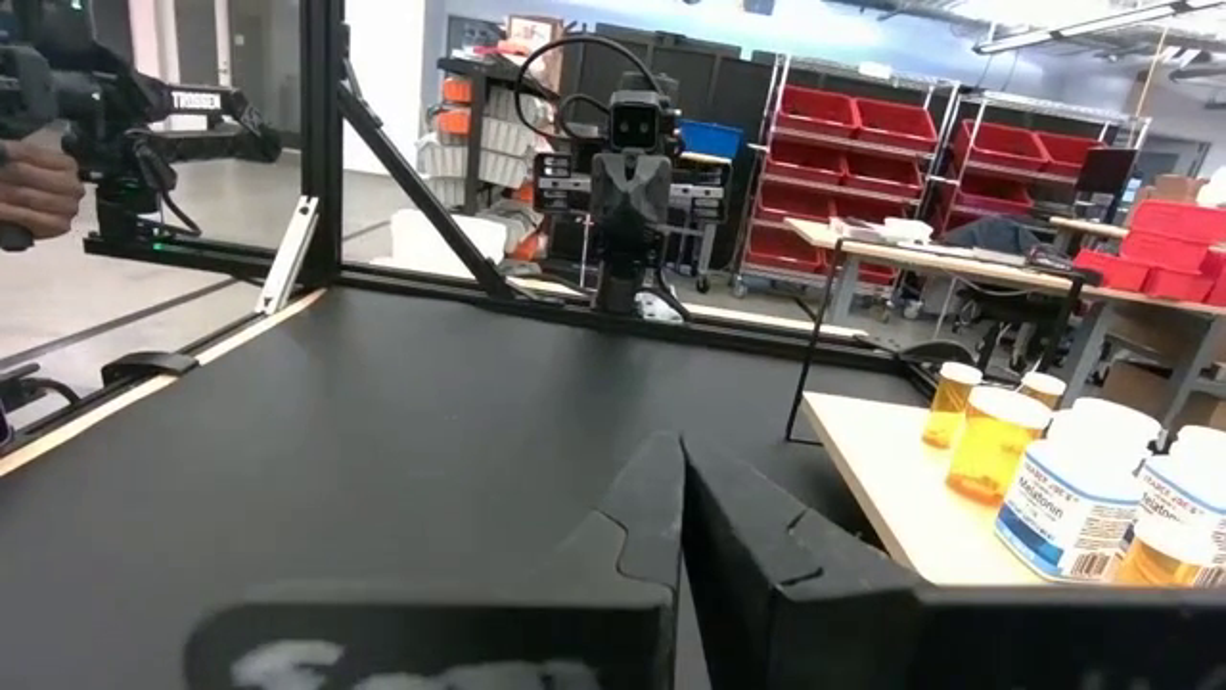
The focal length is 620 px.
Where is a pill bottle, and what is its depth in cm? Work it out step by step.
Pixel: (1006, 414)
Opposite edges: (966, 495), (1016, 394)
Size in the image = √((1016 − 966)² + (495 − 394)²) = 113 px
Real size ≈ 7.3 cm
Depth = focal length × real size / size in the image = 620 × 7.3 / 113 = 40.1 cm
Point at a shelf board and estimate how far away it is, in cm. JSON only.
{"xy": [866, 146], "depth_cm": 420.1}
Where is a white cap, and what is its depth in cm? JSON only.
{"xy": [960, 372], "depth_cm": 45.4}
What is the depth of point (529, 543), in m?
0.36
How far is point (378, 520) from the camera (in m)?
0.36
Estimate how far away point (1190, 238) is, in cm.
237.9
